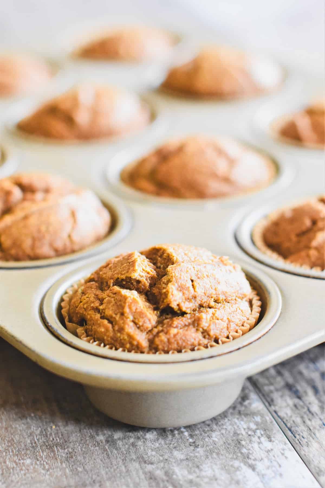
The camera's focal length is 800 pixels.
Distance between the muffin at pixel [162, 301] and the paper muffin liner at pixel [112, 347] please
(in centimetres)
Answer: Approx. 2.1 centimetres.
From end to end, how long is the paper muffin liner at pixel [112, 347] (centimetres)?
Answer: Approx. 6.0 centimetres.
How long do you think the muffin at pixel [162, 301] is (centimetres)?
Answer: Approx. 6.1 centimetres.
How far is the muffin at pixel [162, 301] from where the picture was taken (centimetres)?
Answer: Approx. 25.0 centimetres.
